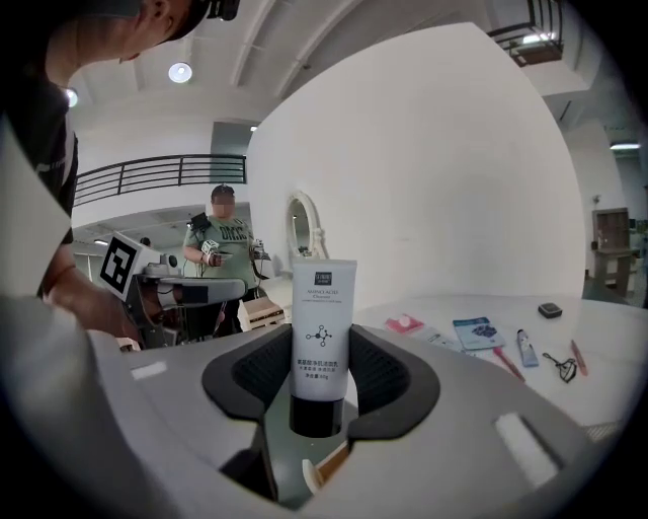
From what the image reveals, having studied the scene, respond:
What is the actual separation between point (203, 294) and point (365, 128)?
1025 mm

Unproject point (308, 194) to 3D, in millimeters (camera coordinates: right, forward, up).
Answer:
(-139, 1252, 528)

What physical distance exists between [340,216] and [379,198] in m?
0.31

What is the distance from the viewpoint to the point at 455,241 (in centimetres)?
49.5

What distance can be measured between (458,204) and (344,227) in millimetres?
650

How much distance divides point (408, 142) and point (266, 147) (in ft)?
6.92

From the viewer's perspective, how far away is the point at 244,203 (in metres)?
3.31

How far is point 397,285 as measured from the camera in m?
0.75

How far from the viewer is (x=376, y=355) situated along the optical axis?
68 mm

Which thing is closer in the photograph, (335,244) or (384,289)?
(384,289)

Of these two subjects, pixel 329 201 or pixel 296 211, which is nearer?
pixel 329 201

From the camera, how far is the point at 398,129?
57.0 centimetres

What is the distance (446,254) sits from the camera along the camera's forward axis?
53.2 cm

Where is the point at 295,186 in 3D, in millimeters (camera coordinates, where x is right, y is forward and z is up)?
(-288, 1408, 684)

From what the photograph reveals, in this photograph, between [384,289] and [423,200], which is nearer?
[423,200]

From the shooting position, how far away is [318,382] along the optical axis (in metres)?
0.09

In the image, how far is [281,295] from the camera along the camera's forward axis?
3.272ft

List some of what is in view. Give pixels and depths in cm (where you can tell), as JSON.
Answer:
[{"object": "black cap", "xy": [316, 415]}, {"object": "white tube", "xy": [324, 305], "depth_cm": 10.3}]
